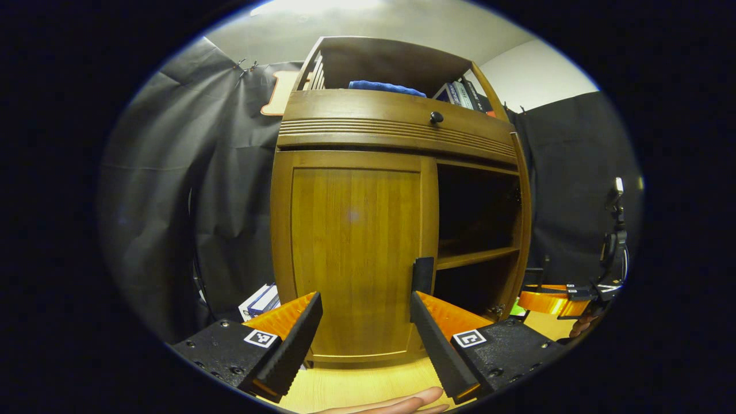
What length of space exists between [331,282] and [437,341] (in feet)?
0.760

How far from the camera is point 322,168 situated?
0.895 feet

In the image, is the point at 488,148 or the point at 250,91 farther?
the point at 250,91

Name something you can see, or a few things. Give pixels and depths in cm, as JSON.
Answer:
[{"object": "inner shelf", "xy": [477, 256], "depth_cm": 32.7}, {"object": "dark knob", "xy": [436, 117], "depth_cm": 27.9}, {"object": "blue cloth", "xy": [385, 88], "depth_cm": 31.2}, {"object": "black handle", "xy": [422, 275], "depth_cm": 27.9}, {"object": "wooden shoe cabinet", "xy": [397, 129], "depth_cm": 28.7}]

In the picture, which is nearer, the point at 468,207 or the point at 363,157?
the point at 363,157

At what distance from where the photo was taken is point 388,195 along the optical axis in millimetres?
290

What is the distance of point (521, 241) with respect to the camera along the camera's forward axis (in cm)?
32.8

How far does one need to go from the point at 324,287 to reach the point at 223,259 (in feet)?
1.603

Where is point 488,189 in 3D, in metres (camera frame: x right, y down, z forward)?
(0.376, -0.077, 0.470)

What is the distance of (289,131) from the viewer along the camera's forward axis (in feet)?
0.869

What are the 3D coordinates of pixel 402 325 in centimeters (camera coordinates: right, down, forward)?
(7.4, 25.9, 29.8)

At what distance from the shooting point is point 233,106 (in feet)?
1.679

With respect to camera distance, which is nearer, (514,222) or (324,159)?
(324,159)

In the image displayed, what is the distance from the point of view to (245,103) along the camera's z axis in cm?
55.0

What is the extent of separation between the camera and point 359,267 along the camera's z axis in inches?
11.16

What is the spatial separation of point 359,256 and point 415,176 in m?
0.175

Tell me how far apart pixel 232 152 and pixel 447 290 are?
1.070 m

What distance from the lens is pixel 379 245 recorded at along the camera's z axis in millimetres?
288
